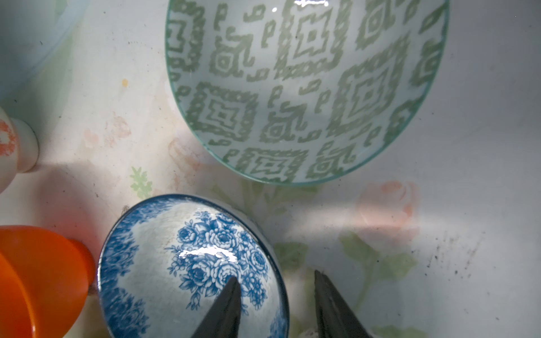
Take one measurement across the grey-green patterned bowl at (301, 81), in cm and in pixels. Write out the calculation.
Actual size ~ 11.2 cm
Edges: (173, 92), (427, 92)
Size in the image = 427 - 173 = 254 px
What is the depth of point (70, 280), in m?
0.154
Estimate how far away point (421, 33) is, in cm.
7.9
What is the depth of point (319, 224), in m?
0.146
